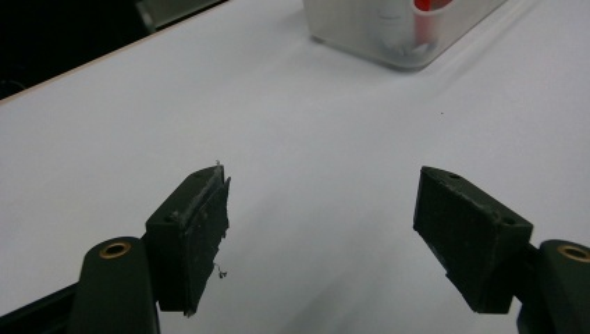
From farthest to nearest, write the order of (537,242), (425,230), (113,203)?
(113,203), (537,242), (425,230)

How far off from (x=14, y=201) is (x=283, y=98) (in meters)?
0.210

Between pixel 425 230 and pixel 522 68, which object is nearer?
pixel 425 230

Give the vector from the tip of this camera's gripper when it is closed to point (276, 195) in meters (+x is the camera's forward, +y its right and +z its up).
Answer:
(0.074, -0.021, -0.010)

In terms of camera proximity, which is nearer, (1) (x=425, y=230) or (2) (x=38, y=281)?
(1) (x=425, y=230)

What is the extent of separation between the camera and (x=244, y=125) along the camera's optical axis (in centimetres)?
23.4

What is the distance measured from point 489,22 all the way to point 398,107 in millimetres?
160

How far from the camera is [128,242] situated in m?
0.068

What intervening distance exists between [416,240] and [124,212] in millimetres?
178

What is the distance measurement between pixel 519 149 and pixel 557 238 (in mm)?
61

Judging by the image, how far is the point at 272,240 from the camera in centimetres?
16.8

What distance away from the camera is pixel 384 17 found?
226mm

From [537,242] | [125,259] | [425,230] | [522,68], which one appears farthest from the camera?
[522,68]

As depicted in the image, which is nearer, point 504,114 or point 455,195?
point 455,195

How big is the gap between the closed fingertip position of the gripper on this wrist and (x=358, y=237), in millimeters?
63

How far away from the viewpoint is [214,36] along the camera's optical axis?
342mm

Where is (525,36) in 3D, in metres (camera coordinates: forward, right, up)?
(0.269, 0.207, 0.117)

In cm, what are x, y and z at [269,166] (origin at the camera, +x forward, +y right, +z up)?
(20.4, -1.7, 0.1)

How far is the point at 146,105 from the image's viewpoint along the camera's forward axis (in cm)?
27.1

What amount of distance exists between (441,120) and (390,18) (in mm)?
85

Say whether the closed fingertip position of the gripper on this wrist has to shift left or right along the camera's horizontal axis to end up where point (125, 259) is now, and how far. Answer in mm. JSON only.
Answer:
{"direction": "left", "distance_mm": 45}

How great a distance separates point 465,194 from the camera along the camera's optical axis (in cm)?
8.0

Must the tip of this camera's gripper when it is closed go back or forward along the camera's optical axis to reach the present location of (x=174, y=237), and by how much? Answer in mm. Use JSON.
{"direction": "back", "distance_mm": 46}

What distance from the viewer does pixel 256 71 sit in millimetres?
282

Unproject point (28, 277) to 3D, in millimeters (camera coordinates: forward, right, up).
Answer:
(173, -153, -64)

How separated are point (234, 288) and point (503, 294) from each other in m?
0.119

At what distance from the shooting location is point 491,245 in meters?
0.069
